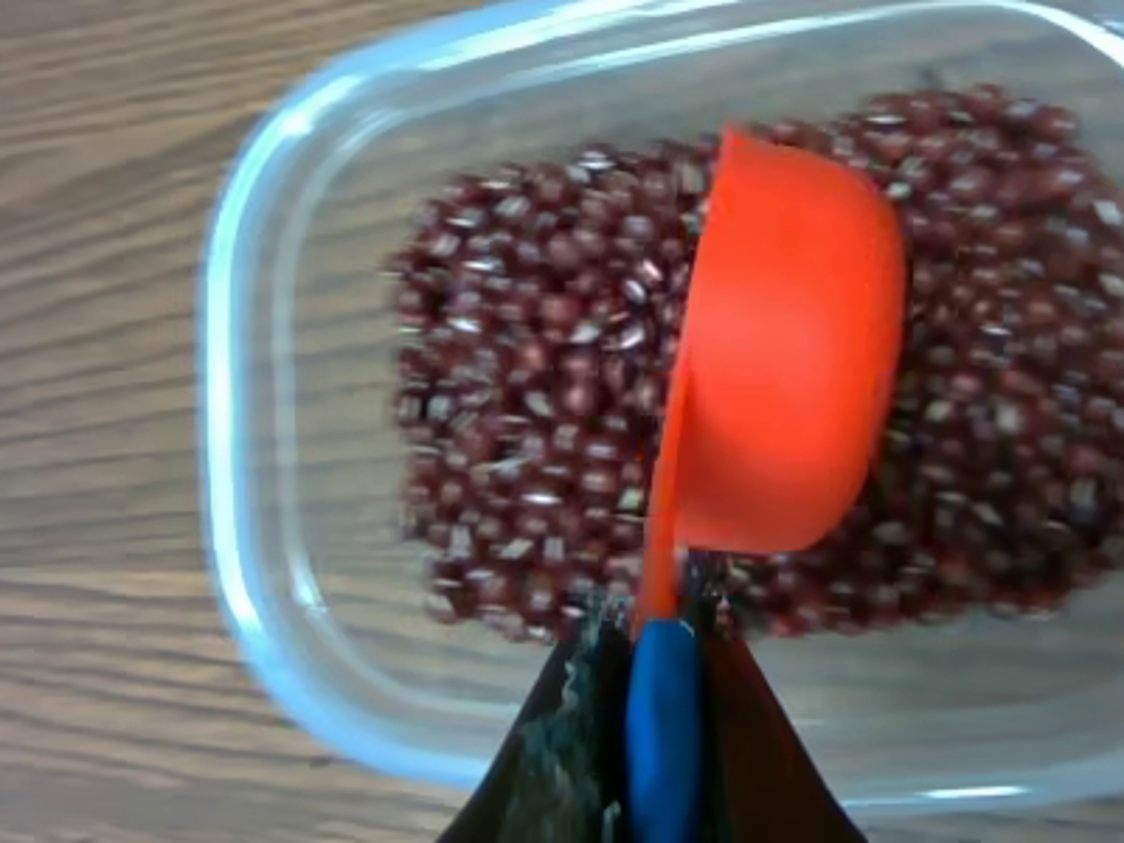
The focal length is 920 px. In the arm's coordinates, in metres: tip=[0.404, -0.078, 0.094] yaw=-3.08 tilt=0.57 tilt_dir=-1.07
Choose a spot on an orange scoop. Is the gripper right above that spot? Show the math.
Orange scoop: pixel (791, 352)
Going straight down, the gripper lands at: (781, 562)
Gap right in the image ≈ 0.008 m
Gap up in the image ≈ 0.034 m
Image right, in the arm's axes = (cos(yaw), sin(yaw)) = (cos(-3.08), sin(-3.08)) = (-0.998, -0.062)
Image up, in the arm's axes = (-sin(yaw), cos(yaw)) = (0.062, -0.998)
Move = gap right · image right + gap up · image up = 0.008 · (-0.998, -0.062) + 0.034 · (0.062, -0.998) = (-0.006, -0.034) m
Target = tip + move = (0.404, -0.078) + (-0.006, -0.034) = (0.398, -0.112) m
Length of the move = √((-0.006)² + (-0.034)²) = 0.035 m
Lined up (within 0.02 m)? 0.035 ≥ 0.02, so no
